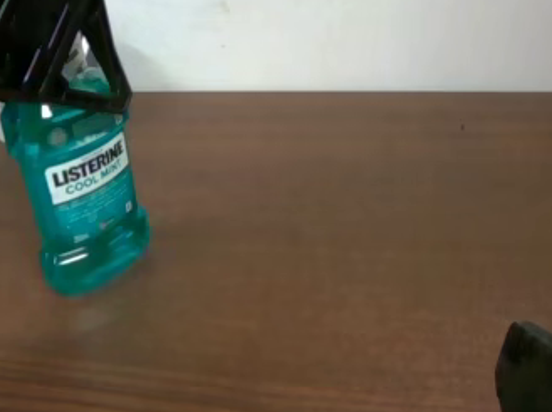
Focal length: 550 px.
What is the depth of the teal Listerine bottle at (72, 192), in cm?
34.4
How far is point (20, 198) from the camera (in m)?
0.461
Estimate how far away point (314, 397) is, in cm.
27.8
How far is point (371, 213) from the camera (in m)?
0.414
